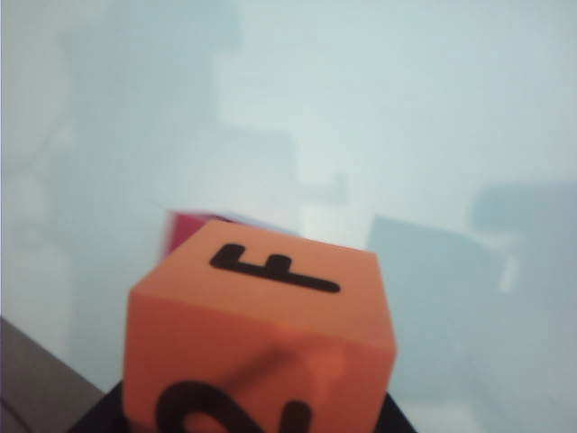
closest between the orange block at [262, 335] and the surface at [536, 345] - the orange block at [262, 335]
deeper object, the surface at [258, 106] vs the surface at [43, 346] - the surface at [43, 346]
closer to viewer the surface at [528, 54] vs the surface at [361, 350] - the surface at [361, 350]
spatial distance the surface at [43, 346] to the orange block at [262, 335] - 29.7 cm
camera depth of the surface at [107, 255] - 28.9 cm
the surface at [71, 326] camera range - 29.7 cm
